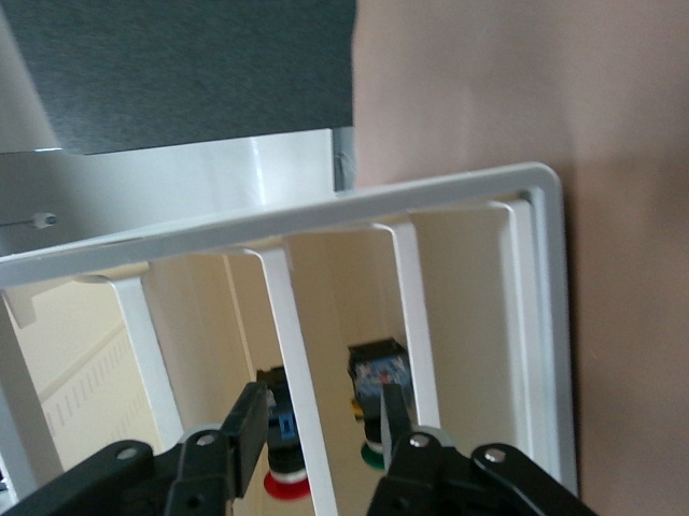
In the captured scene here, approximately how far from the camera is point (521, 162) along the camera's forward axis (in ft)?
0.86

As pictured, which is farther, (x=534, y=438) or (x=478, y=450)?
(x=534, y=438)

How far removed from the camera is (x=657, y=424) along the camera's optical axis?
19.4cm

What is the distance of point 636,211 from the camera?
187 mm

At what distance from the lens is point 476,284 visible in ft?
0.86

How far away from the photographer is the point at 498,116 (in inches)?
10.93

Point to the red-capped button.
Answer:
(286, 479)

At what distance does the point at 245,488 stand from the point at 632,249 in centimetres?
19.2

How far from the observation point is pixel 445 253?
0.792 feet

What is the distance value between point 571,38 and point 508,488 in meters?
0.21

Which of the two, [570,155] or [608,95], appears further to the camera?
[570,155]

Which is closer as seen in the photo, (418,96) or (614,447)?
(614,447)

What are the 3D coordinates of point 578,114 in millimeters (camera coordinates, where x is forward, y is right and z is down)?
(211, 118, -76)

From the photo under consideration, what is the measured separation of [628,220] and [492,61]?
0.14 meters

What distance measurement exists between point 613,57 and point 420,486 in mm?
200

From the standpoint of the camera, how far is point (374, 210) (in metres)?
0.20

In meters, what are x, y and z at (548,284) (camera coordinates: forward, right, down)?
(0.227, 0.109, 0.012)

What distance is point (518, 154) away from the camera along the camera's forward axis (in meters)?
0.27
